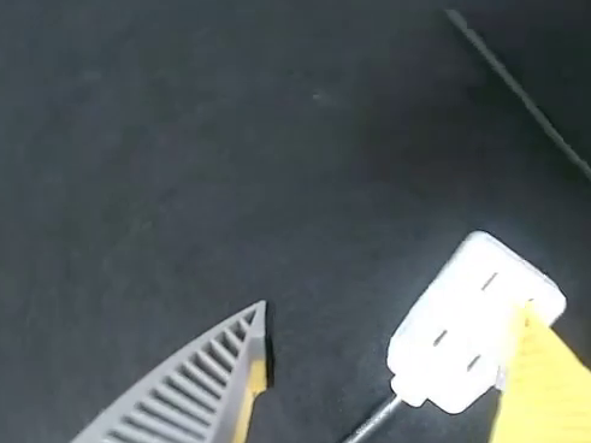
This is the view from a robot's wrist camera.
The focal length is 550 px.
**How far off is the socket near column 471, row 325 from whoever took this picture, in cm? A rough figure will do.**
15 cm

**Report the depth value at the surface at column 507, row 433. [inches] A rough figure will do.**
3 in

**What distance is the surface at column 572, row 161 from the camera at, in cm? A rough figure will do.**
16 cm

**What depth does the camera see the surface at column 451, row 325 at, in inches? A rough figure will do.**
6 in

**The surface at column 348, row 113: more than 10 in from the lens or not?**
nope

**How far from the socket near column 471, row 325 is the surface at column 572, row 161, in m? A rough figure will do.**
0.06 m

